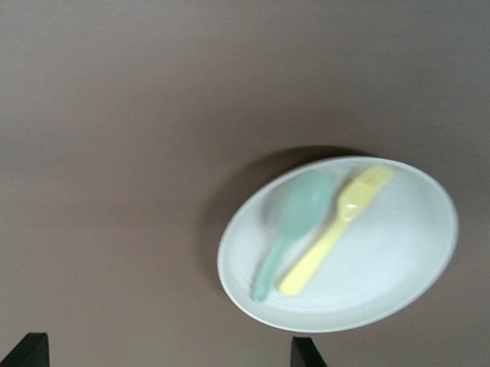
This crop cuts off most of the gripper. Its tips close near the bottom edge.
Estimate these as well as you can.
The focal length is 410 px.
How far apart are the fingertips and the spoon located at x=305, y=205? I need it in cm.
19.7
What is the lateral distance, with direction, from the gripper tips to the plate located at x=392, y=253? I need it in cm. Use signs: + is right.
+19.0
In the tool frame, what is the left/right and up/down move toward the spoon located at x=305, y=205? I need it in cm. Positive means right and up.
[+9.6, +4.7]
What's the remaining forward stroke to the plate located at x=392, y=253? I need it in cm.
21.5
